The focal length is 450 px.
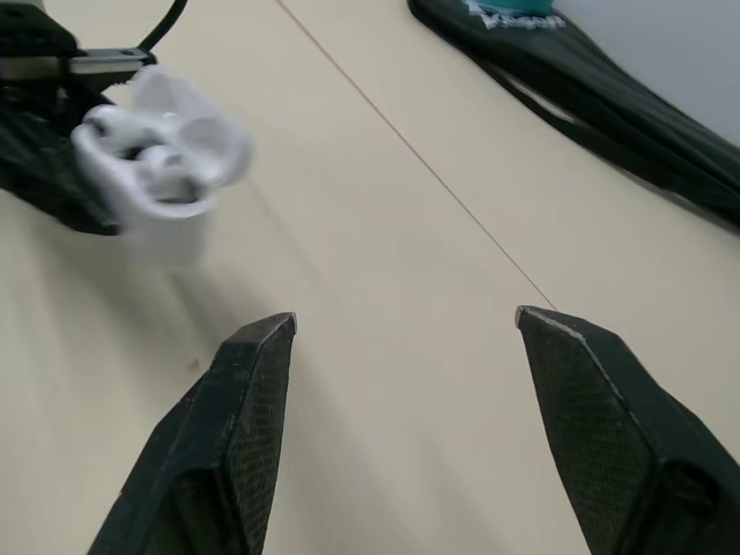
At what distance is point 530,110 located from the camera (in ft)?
1.618

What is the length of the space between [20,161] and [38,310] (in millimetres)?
102

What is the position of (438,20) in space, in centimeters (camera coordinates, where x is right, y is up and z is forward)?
(8.0, 30.9, 53.6)

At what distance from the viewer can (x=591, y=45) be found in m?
0.624

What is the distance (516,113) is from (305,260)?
31.0 centimetres

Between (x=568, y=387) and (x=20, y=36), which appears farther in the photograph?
(x=20, y=36)

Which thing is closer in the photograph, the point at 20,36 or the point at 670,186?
the point at 20,36

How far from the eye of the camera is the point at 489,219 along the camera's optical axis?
1.104 ft

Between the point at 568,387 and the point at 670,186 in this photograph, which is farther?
the point at 670,186

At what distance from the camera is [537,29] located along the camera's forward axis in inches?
23.48

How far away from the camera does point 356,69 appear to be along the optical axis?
437 millimetres

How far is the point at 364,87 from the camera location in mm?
420

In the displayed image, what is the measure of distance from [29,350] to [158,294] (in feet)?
0.196

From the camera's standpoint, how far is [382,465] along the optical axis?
205mm

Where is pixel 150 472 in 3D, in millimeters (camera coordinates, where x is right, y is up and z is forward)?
(-29, -25, 59)

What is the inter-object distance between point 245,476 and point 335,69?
42.9cm

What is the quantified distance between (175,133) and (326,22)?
1.375 feet

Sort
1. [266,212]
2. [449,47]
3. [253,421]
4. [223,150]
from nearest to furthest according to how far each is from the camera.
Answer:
[253,421] < [223,150] < [266,212] < [449,47]

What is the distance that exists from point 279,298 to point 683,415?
21.2 centimetres

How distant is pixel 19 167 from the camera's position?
0.140 metres

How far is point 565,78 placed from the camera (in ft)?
1.701

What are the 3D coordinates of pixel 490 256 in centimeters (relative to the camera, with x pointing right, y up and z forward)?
(8.2, 1.6, 31.1)

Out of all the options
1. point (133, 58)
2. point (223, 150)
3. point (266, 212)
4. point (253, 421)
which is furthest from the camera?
point (266, 212)
